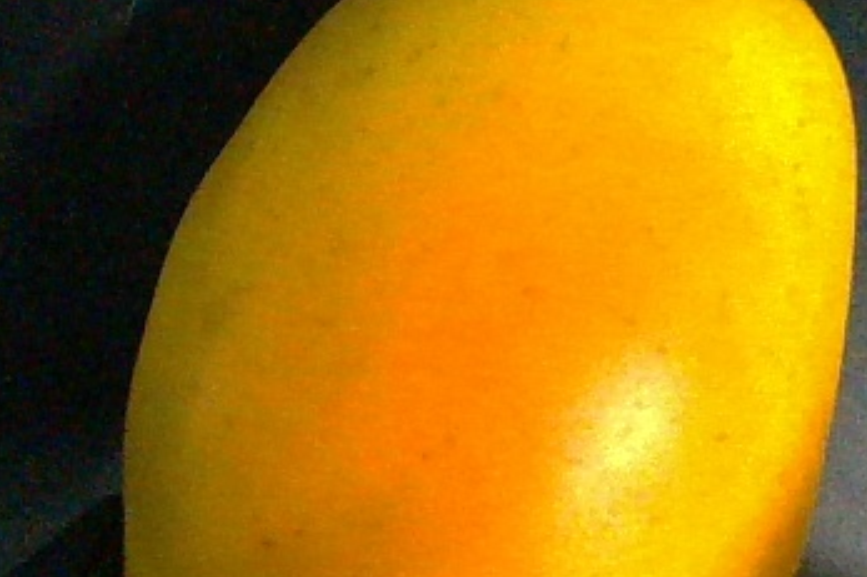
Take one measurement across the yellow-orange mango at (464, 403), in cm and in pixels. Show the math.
True size ≈ 5.4 cm
Endpoints: (133, 383), (829, 426)
Apparent size = √((829 − 133)² + (426 − 383)²) = 697 px
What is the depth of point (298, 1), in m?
0.11
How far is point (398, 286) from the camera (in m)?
0.07
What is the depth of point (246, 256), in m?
0.07
